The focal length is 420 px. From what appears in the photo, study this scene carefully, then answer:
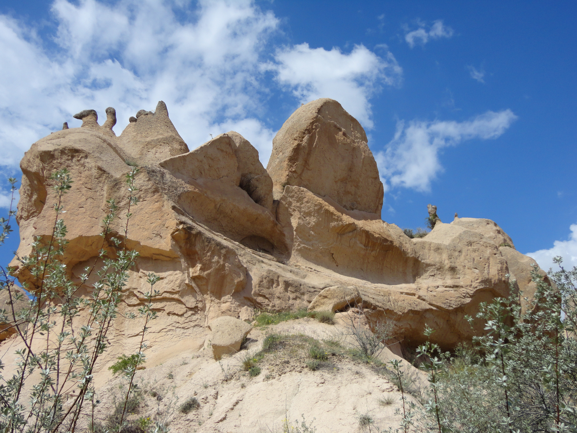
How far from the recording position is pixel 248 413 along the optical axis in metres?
5.62

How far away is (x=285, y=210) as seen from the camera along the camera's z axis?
1238 centimetres

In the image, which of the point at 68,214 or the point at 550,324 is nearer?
the point at 550,324

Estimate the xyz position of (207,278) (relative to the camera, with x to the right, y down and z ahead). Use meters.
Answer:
(-1.60, 1.22, 8.26)

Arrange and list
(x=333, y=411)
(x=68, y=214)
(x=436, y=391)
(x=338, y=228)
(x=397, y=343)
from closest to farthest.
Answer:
(x=436, y=391) < (x=333, y=411) < (x=68, y=214) < (x=397, y=343) < (x=338, y=228)

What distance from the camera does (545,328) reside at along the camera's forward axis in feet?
14.8

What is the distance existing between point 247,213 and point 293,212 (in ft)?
6.05

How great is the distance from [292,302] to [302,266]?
2.26 m

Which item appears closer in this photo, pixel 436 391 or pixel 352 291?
pixel 436 391

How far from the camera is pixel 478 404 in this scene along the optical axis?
175 inches

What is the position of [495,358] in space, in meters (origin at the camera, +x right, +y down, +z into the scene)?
(2.17, 1.49, 4.41)

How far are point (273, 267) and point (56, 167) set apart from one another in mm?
5113

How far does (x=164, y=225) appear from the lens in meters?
8.28

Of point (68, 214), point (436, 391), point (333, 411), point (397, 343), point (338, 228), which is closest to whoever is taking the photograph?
point (436, 391)

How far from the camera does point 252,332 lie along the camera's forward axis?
25.1 feet

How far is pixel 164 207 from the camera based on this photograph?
8.49 metres

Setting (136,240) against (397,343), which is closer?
(136,240)

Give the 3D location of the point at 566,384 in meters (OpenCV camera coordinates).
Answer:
(2.69, 1.63, 4.07)

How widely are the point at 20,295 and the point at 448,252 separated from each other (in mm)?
12540

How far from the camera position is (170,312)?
25.4 ft

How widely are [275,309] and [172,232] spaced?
8.71 ft

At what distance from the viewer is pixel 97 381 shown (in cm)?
689

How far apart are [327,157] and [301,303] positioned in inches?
236
